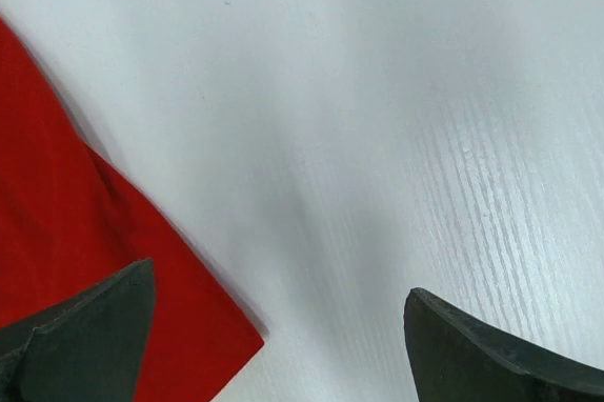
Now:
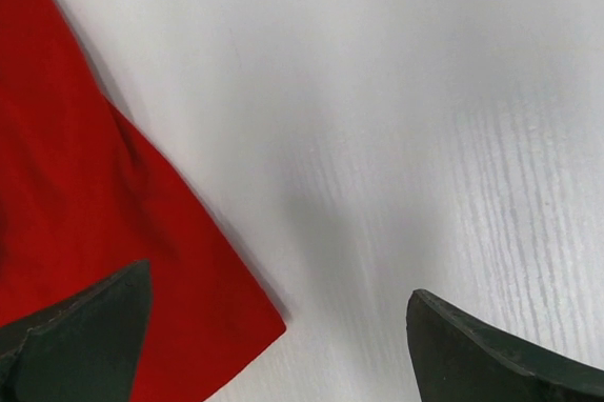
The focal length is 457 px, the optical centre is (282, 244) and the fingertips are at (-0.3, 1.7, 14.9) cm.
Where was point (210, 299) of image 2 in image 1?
[192, 321]
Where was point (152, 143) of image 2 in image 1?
[131, 183]
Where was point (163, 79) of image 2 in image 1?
[137, 123]
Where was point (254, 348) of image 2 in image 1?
[235, 363]
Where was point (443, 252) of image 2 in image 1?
[405, 256]
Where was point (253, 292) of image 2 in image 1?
[231, 311]
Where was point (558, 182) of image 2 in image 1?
[492, 196]
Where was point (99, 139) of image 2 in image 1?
[80, 181]
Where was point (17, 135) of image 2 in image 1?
[1, 181]
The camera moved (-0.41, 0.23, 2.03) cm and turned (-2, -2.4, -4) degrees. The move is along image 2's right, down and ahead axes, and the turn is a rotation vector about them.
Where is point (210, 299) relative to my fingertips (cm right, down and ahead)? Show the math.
In image 1: (192, 321)
Lens distortion: small
Corrected for the turn = (192, 321) rotated by (2, 2.4, 4) degrees = (208, 298)
Parallax in x = 208 - 210 = -2 px, too small to triangulate
Estimated depth ≈ 21.5 cm
Right of the camera = (x - centre x) * depth / focal length = (210 - 282) * 21.5 / 457 = -3.4 cm
Down from the camera = (y - centre y) * depth / focal length = (299 - 244) * 21.5 / 457 = 2.6 cm
Offset = (right, down, depth) - fingertips = (-3.4, 2.6, 21.5) - (-0.3, 1.7, 14.9) = (-3.1, 0.9, 6.6) cm
Between the fingers? no
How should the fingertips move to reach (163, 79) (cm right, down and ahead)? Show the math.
In image 1: (137, 123)
Lens distortion: small
Corrected for the turn = (137, 123) rotated by (2, 2.4, 4) degrees = (166, 98)
Parallax in y = 98 - 79 = 19 px
Pixels from centre = 98 - 244 = -146 px
Depth = (focal length * move down - pixels from centre * move ahead) / parallax = (457 * 0.23 - (-146) * 2.03) / 19 = (105.11 - (-296.38)) / 19 = 401.49 / 19 = 21.1 cm
Right of the camera = (x - centre x) * depth / focal length = (163 - 282) * 21.1 / 457 = -5.5 cm
Down from the camera = (y - centre y) * depth / focal length = (79 - 244) * 21.1 / 457 = -7.6 cm
Offset = (right, down, depth) - fingertips = (-5.5, -7.6, 21.1) - (-0.3, 1.7, 14.9) = (-5.2, -9.3, 6.2) cm
Between the fingers? no
